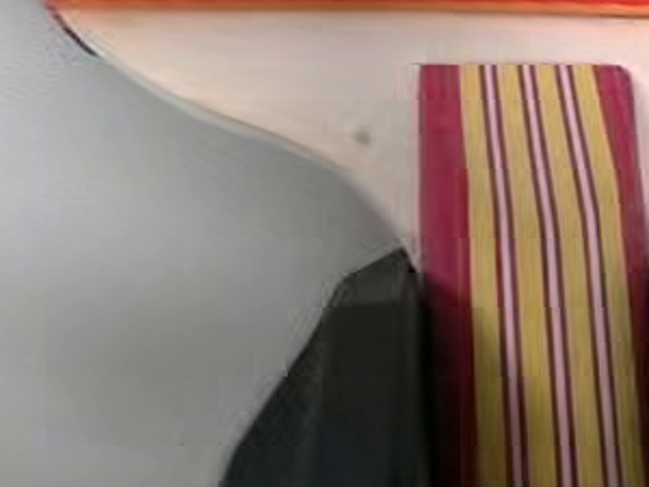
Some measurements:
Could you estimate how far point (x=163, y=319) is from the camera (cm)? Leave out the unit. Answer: 11.2
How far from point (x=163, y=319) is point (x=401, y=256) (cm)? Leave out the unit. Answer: 3.5
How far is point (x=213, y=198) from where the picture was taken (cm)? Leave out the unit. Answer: 11.7
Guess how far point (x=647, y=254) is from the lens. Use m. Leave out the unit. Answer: 0.085
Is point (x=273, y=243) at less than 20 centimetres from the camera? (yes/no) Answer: Yes
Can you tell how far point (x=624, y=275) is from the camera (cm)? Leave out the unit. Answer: 8.3
